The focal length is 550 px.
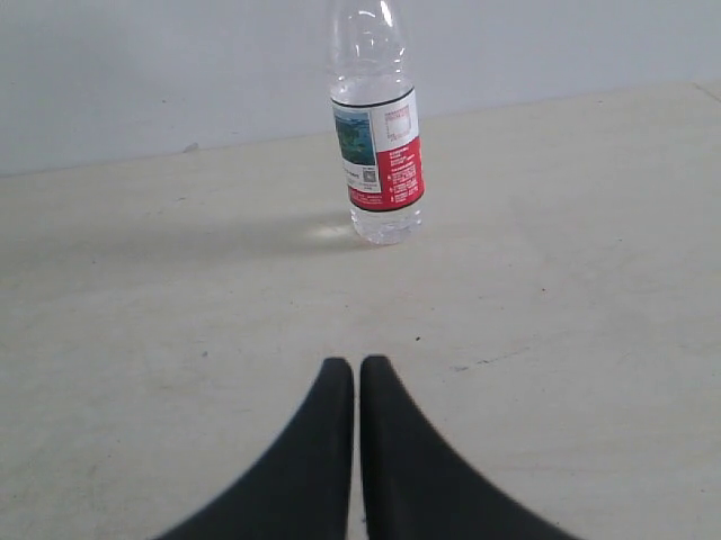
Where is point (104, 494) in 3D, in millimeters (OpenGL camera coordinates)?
(-141, -137, -311)

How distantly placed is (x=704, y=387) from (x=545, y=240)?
0.524ft

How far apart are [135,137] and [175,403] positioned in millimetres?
409

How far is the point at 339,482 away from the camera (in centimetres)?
7.3

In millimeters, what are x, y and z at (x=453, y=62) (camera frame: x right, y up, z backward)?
(105, 206, -620)

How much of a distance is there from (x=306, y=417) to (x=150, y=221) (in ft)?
1.668

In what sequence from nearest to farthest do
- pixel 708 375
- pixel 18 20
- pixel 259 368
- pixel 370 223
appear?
pixel 708 375 → pixel 259 368 → pixel 370 223 → pixel 18 20

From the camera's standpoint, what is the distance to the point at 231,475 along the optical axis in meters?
0.309

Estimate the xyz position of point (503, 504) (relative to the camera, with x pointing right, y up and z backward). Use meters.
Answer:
(0.017, -0.031, -0.066)

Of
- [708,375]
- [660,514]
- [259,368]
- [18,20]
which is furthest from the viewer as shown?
[18,20]

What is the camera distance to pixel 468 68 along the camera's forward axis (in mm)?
626

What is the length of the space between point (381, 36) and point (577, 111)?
325mm

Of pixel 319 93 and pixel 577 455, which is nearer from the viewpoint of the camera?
pixel 577 455

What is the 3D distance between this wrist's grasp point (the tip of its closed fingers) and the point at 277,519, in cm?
5.9

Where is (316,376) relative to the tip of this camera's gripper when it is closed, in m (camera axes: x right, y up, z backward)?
(-0.027, -0.051, -0.237)

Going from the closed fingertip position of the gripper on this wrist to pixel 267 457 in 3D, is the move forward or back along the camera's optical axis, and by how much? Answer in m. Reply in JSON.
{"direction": "back", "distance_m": 0.043}

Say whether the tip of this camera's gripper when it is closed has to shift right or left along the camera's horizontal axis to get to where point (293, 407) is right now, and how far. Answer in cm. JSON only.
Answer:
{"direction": "left", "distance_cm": 3.9}

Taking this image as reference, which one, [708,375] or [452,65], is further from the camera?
[452,65]

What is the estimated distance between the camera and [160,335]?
16.23 inches

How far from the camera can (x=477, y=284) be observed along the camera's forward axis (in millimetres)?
410

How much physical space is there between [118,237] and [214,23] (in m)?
0.245

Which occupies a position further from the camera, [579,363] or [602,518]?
[579,363]

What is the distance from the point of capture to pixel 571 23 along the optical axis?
1.969ft

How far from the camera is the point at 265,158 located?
63.5 cm

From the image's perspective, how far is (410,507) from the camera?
0.213 feet

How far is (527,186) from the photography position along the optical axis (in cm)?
51.0

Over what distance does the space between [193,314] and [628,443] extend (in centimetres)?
30.3
